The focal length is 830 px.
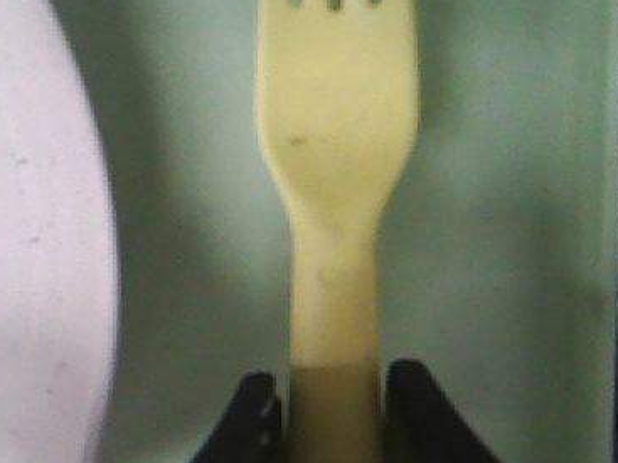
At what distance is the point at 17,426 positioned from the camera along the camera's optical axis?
0.142 m

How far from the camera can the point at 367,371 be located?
0.111m

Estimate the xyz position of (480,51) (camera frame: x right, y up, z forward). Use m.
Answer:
(0.031, 0.032, 0.146)

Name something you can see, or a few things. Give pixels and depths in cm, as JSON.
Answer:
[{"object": "fork", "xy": [335, 244], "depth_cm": 11.4}]

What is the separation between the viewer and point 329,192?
11.6 cm

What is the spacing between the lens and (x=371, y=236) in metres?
0.116

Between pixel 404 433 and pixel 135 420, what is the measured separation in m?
0.069

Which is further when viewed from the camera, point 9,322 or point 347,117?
point 9,322

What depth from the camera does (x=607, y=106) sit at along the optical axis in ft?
0.439

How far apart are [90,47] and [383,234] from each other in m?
0.061

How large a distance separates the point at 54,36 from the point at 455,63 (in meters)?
0.068

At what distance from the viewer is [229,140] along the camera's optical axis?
0.482 feet

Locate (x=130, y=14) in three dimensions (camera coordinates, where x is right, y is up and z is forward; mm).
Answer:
(-31, 38, 146)

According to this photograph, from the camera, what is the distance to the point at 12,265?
0.472ft

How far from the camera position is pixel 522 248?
14.8 centimetres

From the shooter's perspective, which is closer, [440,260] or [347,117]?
[347,117]

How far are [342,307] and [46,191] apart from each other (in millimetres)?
58
